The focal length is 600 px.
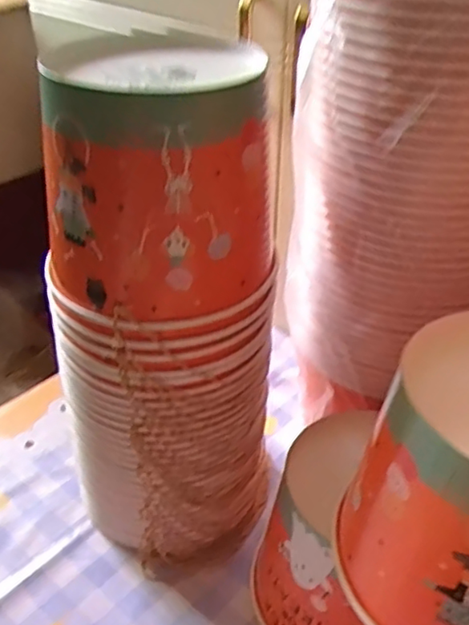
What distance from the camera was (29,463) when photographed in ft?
1.863

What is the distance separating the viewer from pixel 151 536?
483 mm

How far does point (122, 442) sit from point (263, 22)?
432 mm

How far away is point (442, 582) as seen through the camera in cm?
27.8

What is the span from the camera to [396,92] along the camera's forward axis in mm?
355

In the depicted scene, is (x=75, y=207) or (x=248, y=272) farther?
(x=248, y=272)

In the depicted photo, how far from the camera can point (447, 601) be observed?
0.281 m

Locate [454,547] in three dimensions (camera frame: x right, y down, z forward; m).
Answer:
(0.099, 0.106, 0.269)

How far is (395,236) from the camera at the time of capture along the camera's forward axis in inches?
15.69

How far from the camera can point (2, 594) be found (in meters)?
0.464

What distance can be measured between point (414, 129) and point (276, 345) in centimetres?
39.6

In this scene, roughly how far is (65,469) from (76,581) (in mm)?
113

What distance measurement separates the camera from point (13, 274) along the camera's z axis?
3.463ft

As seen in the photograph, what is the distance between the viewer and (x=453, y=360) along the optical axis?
0.312m

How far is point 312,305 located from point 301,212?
73 millimetres

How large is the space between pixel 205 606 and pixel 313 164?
347 mm

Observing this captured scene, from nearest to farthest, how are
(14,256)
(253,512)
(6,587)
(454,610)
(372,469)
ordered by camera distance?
1. (454,610)
2. (372,469)
3. (6,587)
4. (253,512)
5. (14,256)

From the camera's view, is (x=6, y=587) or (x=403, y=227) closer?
(x=403, y=227)

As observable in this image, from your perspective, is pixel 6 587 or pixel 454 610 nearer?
pixel 454 610

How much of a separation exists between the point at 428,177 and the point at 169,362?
0.193m

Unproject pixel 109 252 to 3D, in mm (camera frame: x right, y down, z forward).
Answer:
(-72, -35, 346)

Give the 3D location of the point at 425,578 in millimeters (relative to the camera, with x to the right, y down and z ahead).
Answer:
(91, 127, 286)

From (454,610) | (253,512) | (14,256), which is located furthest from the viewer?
(14,256)
